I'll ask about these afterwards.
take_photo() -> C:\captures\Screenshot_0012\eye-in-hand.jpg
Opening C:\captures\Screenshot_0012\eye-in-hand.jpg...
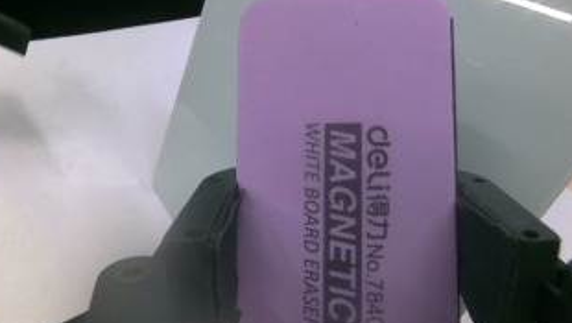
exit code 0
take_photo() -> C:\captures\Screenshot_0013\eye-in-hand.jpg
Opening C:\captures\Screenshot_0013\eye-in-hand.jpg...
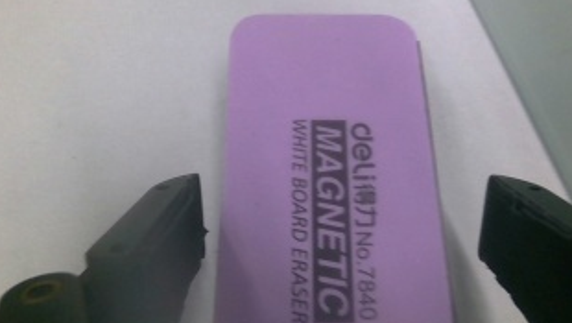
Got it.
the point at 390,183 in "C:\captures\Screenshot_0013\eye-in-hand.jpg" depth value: 81 mm.
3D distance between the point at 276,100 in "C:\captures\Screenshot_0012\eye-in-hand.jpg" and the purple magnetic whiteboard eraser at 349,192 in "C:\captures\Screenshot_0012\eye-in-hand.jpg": 26 mm.
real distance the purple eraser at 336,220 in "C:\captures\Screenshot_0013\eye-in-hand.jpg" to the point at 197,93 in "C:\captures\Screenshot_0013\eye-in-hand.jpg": 75 mm.
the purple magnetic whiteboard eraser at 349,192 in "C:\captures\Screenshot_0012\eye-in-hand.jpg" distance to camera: 86 mm.
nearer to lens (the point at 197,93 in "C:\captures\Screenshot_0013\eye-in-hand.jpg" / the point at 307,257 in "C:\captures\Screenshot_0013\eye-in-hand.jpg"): The point at 307,257 in "C:\captures\Screenshot_0013\eye-in-hand.jpg".
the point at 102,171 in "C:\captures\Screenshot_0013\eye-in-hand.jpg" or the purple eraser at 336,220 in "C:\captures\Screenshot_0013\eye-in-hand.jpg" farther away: The point at 102,171 in "C:\captures\Screenshot_0013\eye-in-hand.jpg".
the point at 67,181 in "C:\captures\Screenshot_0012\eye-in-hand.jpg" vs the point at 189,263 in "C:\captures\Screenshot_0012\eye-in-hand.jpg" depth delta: 228 mm.
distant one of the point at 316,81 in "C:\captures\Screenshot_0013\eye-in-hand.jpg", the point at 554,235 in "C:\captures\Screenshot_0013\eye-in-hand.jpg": The point at 316,81 in "C:\captures\Screenshot_0013\eye-in-hand.jpg".
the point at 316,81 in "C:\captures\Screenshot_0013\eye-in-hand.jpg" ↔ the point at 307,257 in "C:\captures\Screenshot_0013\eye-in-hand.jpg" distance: 39 mm.
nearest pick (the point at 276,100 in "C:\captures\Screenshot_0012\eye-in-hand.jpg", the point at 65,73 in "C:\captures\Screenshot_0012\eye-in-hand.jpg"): The point at 276,100 in "C:\captures\Screenshot_0012\eye-in-hand.jpg".
